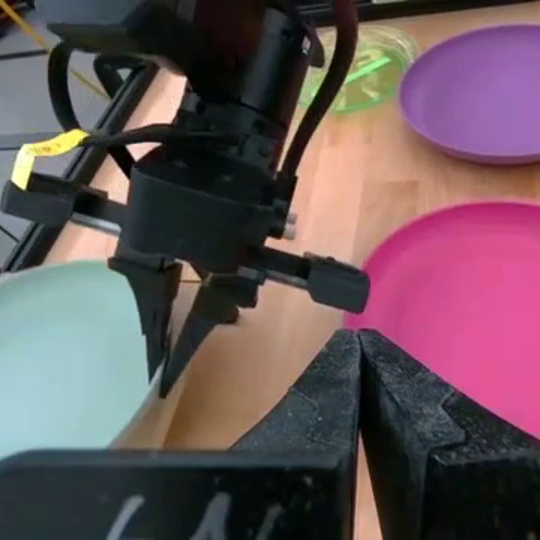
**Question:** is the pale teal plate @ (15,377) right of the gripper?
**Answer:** No

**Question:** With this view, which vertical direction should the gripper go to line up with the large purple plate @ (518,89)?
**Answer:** up

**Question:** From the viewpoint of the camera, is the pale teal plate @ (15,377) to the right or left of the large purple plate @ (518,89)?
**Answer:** left

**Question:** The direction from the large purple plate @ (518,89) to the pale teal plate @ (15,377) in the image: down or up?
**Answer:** down

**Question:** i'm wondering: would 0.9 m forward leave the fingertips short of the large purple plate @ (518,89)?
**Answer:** No

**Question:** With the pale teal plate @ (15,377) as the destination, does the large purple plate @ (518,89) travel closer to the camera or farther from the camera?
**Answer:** closer

